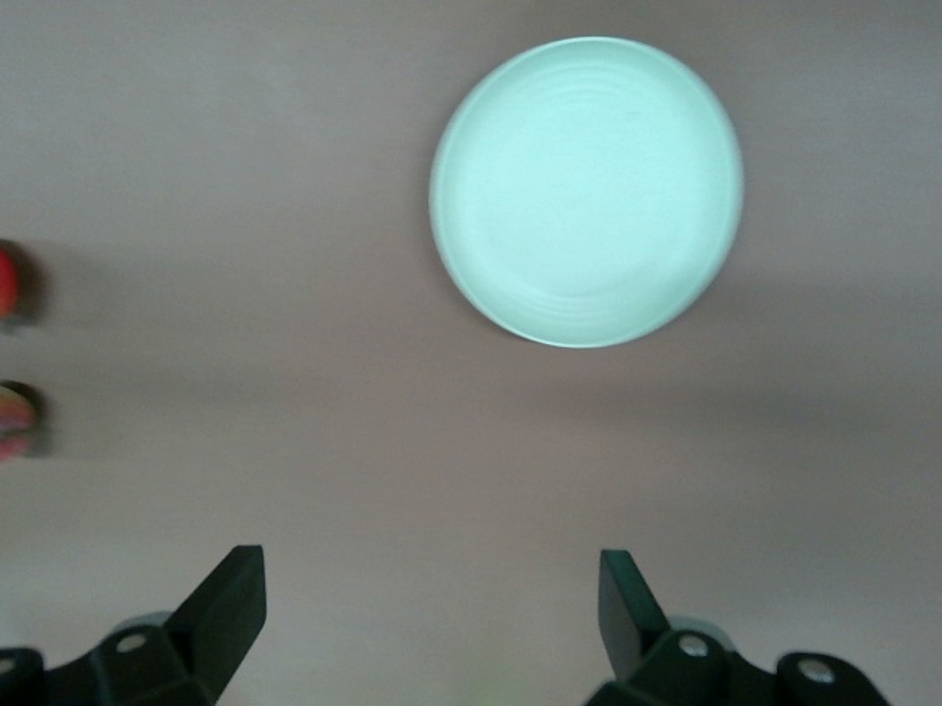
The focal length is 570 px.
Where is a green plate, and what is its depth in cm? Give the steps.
Location: (586, 190)
Opposite edges: (430, 192), (742, 192)
Size in pixels = 742 - 430 = 312 px
True size ≈ 24.1 cm
Distance from the camera = focal length × true size / size in pixels = 570 × 24.1 / 312 = 44.0 cm
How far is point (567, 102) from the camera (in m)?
0.421
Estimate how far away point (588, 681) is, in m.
0.585
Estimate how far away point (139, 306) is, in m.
0.505
